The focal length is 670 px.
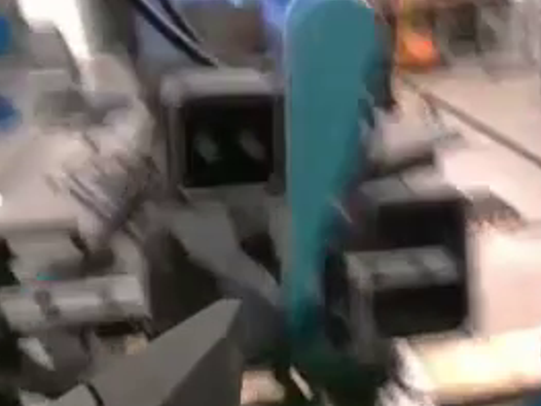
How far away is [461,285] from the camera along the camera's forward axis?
285 mm

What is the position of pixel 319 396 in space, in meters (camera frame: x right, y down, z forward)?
(0.055, 0.211, 0.726)

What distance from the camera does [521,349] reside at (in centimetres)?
76.9

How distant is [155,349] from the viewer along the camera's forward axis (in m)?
0.087

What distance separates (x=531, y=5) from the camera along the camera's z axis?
5.354m

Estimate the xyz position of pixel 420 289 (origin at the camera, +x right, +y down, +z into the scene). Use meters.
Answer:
(0.064, 0.036, 0.279)

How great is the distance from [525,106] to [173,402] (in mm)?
5674

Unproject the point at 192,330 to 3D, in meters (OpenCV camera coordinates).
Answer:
(-0.011, 0.018, 0.095)

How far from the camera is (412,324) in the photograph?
28.3 cm

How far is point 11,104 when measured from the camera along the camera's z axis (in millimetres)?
4782

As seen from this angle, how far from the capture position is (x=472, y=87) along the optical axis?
233.31 inches

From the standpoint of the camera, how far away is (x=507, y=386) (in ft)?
2.323

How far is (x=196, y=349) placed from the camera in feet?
0.286
